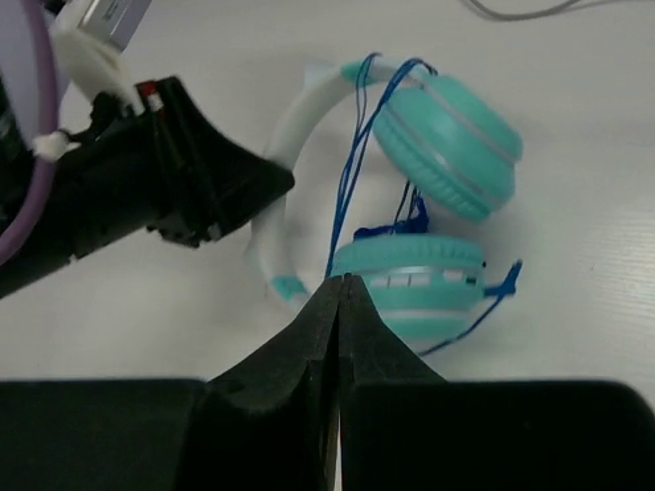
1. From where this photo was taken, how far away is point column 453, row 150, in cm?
25.8 cm
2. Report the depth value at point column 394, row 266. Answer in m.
0.276 m
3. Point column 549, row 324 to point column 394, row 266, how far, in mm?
119 mm
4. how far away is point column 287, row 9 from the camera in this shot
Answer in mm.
540 mm
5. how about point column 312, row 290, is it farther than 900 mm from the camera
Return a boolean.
false
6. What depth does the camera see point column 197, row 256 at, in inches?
19.3 in
